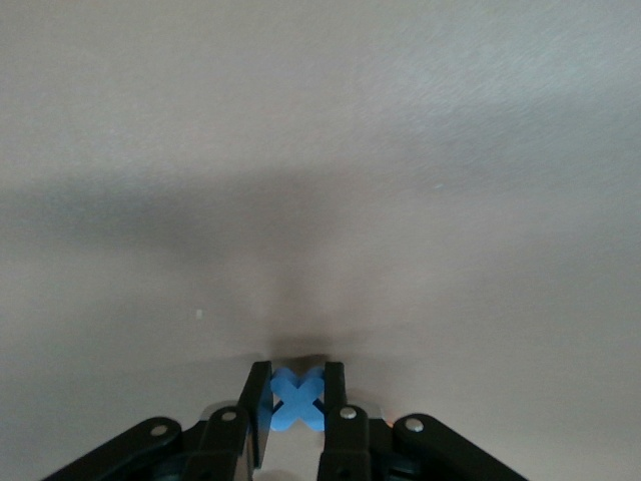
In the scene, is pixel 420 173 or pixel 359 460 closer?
pixel 359 460

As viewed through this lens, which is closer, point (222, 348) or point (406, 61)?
point (406, 61)

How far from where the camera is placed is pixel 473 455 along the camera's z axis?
3.74 inches

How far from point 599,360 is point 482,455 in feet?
0.34

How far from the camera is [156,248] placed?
0.509 ft

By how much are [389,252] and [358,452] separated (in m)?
0.08

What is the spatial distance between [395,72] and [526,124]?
0.172 ft

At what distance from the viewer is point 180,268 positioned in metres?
0.16

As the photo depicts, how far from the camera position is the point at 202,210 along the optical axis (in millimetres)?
152

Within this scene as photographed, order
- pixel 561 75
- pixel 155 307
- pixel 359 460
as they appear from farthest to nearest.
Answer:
pixel 155 307, pixel 561 75, pixel 359 460

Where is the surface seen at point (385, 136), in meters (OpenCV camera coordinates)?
(0.023, -0.039, 0.144)

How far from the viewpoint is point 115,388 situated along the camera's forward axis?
0.556 ft

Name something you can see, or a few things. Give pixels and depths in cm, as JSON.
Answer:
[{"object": "blue X-shaped letter", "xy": [298, 398], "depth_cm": 15.3}]

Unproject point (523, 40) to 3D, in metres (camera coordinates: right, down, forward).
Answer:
(0.071, -0.071, 0.136)

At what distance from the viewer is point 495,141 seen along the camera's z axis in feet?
0.47

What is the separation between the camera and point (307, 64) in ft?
0.46

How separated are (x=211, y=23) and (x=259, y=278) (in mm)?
96

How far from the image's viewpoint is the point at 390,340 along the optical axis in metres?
0.16
